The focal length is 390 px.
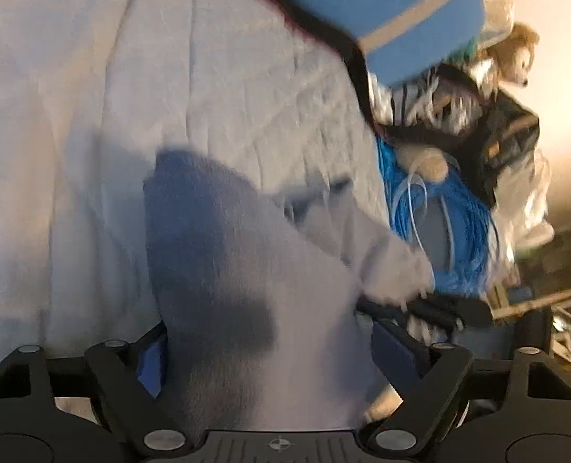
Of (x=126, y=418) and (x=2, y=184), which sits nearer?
(x=126, y=418)

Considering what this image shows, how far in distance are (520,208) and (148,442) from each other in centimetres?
119.2

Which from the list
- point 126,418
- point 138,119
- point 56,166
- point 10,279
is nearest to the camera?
point 126,418

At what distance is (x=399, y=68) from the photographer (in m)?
0.649

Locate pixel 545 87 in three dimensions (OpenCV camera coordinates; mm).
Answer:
(975, -540, 1159)

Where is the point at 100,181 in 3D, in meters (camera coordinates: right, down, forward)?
(-0.064, -0.018, 0.125)

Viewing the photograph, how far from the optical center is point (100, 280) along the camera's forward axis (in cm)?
11.8

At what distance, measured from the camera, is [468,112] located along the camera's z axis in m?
0.725

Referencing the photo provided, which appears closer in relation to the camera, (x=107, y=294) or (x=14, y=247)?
(x=14, y=247)

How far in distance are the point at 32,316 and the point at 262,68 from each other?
0.944 ft

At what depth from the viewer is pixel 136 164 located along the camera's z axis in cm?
14.6

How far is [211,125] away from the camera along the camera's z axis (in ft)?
0.709

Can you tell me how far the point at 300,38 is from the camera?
442 mm

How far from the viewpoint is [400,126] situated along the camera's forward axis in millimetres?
709

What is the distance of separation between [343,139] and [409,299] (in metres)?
0.235

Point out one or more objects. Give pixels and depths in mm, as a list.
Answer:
- plush toy (516,51): 884 mm

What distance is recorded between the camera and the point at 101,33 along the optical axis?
0.138 meters

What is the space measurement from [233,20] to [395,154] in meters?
0.509
